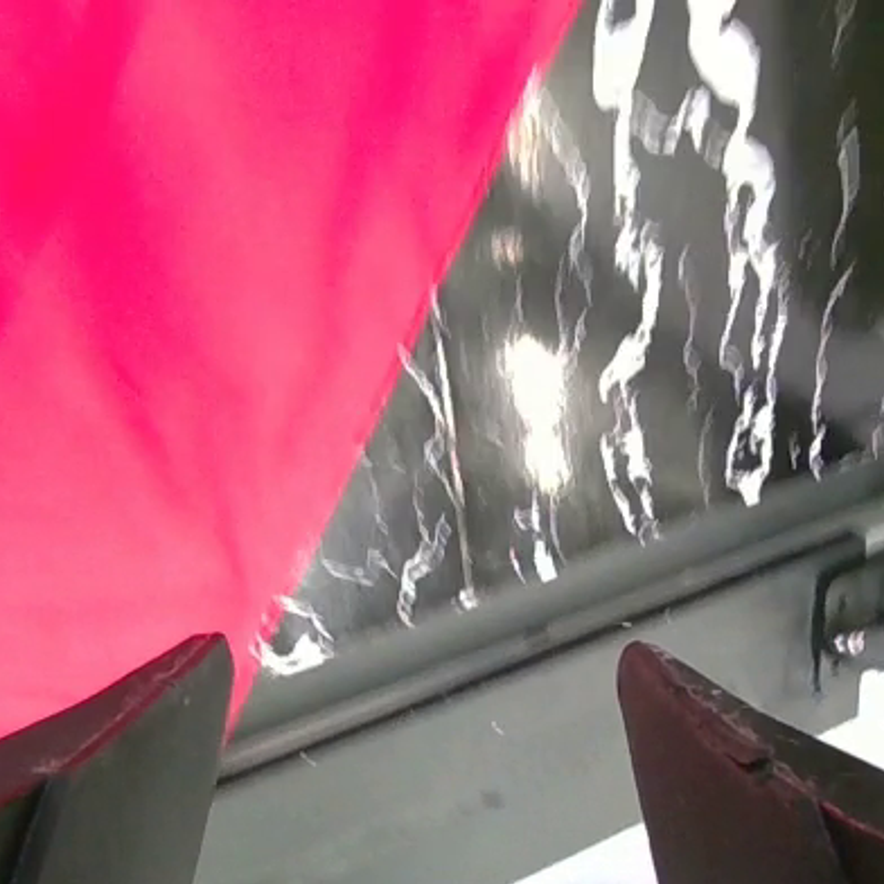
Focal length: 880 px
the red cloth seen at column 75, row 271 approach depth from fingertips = 5 in
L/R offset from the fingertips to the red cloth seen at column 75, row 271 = left: 4 in
